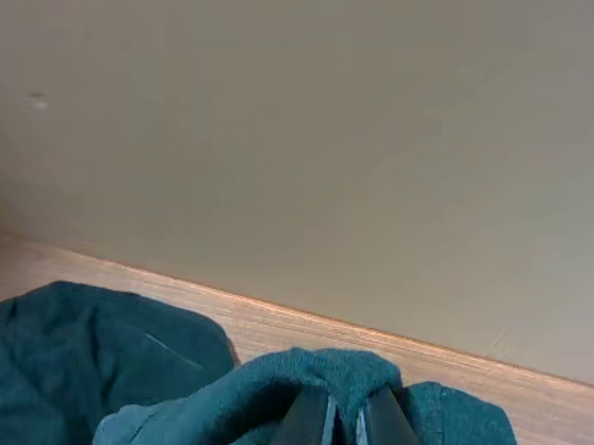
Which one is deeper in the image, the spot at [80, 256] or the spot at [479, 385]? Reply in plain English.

Farther: the spot at [80, 256]

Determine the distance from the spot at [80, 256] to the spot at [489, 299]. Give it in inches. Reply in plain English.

It comes to 23.9 inches.

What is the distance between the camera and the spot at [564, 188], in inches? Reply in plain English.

Its depth is about 18.2 inches.

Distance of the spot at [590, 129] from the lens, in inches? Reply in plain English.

I'd say 16.2 inches.

